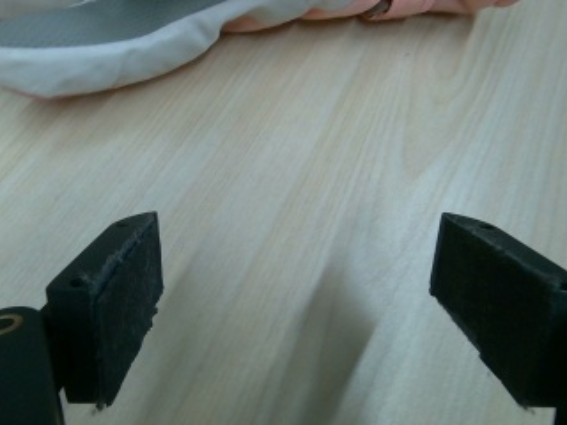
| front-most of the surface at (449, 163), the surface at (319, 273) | The surface at (319, 273) |
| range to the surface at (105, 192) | 12.2 cm |
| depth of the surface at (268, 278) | 12.3 cm |
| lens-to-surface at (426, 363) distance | 12.4 cm |
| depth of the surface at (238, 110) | 14.3 cm |
